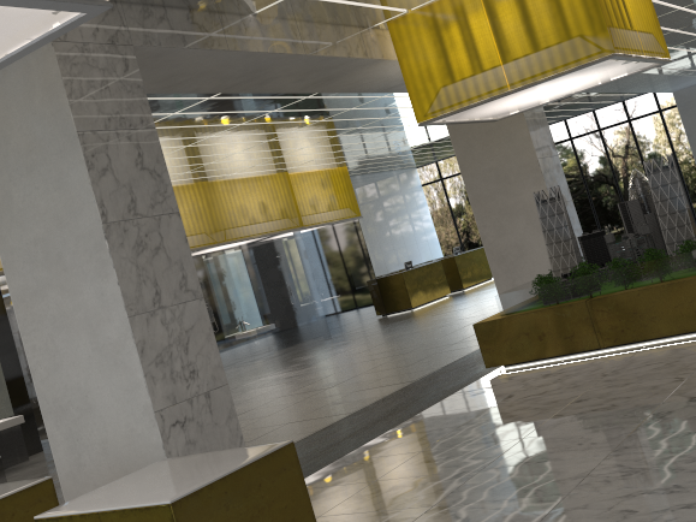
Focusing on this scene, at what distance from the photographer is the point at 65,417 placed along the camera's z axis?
10909 mm

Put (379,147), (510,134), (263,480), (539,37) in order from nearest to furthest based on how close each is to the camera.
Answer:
(263,480)
(539,37)
(510,134)
(379,147)

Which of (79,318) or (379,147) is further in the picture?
(379,147)

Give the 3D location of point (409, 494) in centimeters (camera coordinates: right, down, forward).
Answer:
(54, 225, 1036)

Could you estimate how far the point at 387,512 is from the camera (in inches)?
387

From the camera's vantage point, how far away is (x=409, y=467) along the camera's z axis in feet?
38.3

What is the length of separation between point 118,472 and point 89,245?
2414 millimetres

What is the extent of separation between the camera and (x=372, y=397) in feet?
59.7

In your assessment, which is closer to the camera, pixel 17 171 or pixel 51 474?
pixel 17 171

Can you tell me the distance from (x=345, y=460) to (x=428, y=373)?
683cm

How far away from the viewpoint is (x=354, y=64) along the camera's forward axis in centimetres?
1694

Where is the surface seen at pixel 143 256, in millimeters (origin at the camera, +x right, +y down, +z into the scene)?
(-2150, -41, 10771)

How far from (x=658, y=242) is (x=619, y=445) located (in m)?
9.95

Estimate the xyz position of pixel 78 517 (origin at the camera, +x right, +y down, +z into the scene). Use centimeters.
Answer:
(-181, 175, 679)

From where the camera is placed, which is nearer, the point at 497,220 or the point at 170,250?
the point at 170,250

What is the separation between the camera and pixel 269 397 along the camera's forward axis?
875 inches

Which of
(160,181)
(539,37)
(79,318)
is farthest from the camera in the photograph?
(539,37)

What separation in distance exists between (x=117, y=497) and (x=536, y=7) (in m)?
11.4

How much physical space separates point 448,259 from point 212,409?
112ft

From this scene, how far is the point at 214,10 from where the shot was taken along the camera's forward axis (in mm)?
13168

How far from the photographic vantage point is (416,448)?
12679 mm

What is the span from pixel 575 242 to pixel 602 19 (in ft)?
15.1

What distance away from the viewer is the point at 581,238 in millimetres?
20317
